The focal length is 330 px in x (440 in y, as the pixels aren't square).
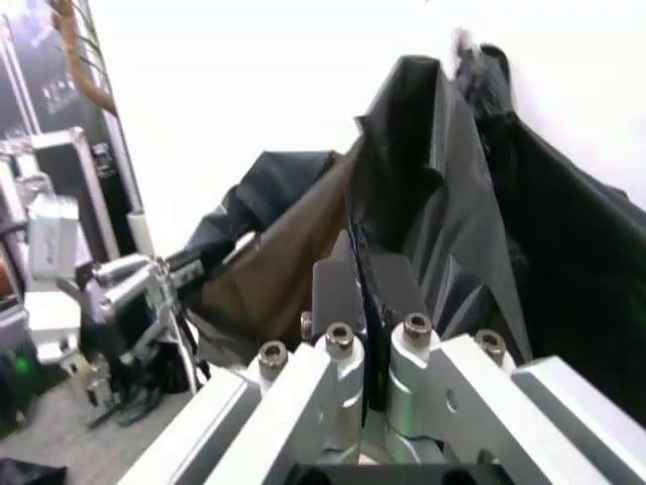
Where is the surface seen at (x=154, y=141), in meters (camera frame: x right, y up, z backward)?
(-0.362, 0.171, -0.721)

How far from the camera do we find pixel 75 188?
105.1 centimetres

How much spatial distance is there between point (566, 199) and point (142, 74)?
2.455 ft

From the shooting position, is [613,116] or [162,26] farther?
[162,26]

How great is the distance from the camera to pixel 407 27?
0.397 meters

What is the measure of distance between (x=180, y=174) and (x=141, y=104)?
0.147 metres

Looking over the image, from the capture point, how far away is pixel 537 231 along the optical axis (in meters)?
0.340

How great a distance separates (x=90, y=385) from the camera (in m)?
1.117

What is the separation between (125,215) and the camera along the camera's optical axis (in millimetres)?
1253

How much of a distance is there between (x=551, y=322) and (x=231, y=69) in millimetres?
531

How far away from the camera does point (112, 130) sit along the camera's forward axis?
1.305 metres

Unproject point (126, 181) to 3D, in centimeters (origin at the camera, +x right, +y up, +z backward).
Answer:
(-78.2, 19.5, -132.7)

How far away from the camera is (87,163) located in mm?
1073

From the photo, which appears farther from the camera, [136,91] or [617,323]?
[136,91]

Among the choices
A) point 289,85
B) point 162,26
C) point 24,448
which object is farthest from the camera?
point 24,448

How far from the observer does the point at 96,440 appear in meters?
1.073

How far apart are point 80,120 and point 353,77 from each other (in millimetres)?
1457

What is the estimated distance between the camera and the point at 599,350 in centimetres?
33.2

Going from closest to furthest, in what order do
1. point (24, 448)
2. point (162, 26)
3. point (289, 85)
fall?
1. point (289, 85)
2. point (162, 26)
3. point (24, 448)

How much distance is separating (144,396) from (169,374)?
0.093 metres

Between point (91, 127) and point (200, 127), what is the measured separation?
1.059m

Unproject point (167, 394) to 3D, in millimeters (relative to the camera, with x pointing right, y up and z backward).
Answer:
(-554, -405, -1189)

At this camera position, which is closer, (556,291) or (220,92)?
(556,291)
